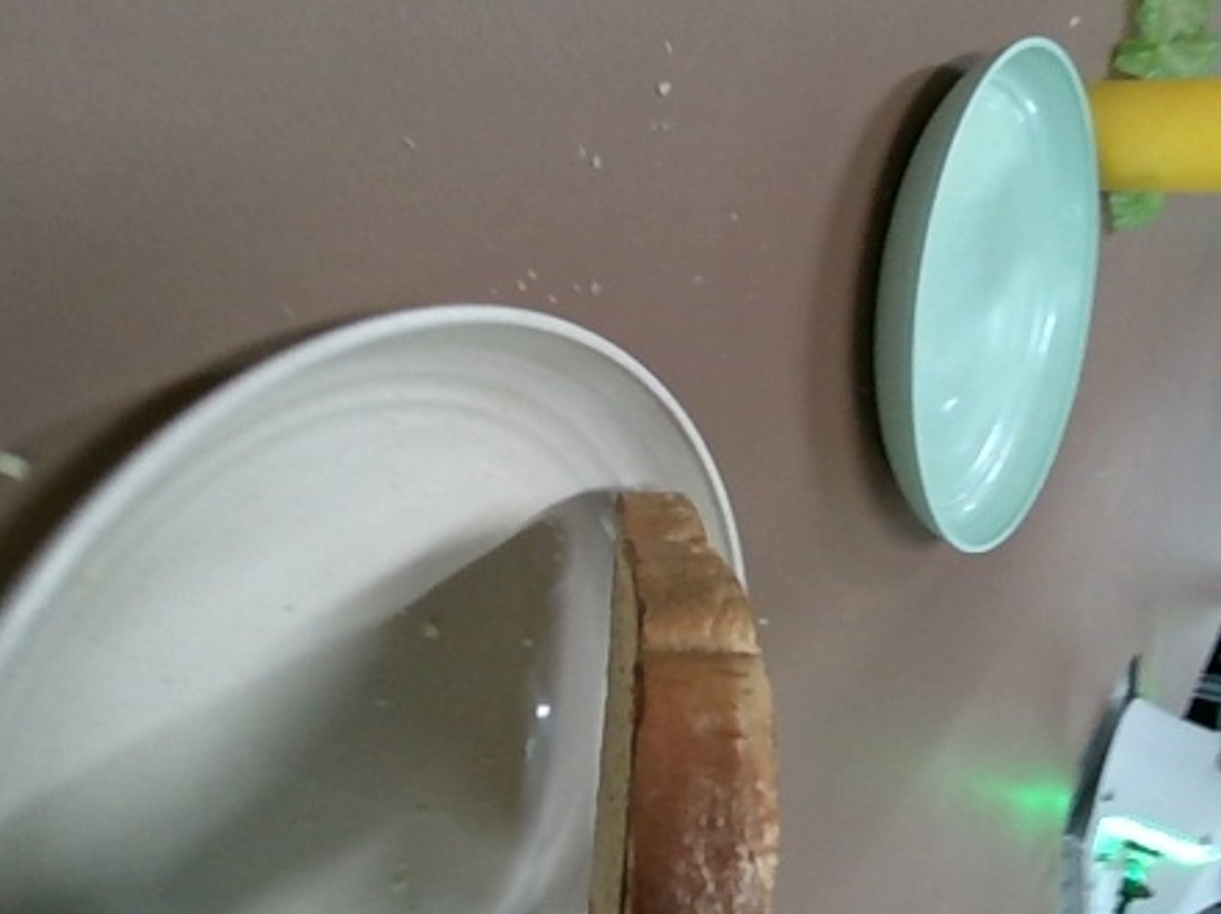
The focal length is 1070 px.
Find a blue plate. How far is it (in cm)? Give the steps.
Pixel: (990, 252)
Endpoints: (958, 544), (1013, 45)
Size in pixels = √((1013 − 958)² + (544 − 45)²) = 502 px
True size ≈ 19.1 cm
Depth = focal length × true size / size in pixels = 1070 × 19.1 / 502 = 40.7 cm
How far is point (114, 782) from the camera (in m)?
0.173
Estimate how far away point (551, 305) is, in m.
0.246
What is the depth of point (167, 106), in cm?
16.7
